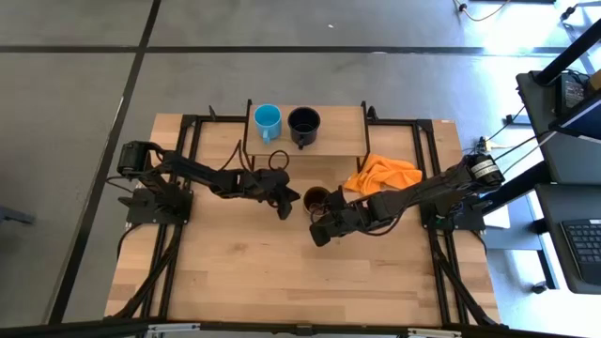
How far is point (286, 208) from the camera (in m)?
0.87
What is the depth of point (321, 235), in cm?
79.4
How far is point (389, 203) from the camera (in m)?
0.69
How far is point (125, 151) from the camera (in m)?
0.69
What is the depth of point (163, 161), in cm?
70.3
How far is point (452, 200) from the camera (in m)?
0.86
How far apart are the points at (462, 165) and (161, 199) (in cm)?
81.4
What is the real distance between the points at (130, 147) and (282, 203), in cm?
42.0
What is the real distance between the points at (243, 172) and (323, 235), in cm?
28.6
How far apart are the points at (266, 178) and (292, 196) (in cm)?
16.0
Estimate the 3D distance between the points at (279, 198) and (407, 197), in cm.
39.1
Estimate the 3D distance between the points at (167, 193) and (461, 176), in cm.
78.5
